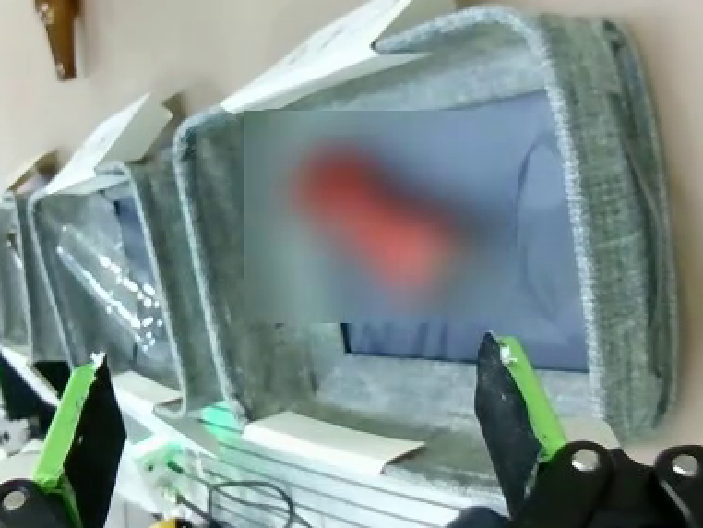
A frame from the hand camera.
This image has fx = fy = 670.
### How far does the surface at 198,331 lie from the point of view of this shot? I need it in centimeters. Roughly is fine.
52 cm

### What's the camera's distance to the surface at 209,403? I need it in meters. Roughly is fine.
0.53 m

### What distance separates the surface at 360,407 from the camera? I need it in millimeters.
474 mm

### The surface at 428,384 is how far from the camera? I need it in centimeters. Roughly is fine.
44 cm

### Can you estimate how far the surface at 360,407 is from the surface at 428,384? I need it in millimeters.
62 mm

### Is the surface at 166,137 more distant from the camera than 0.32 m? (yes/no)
Yes

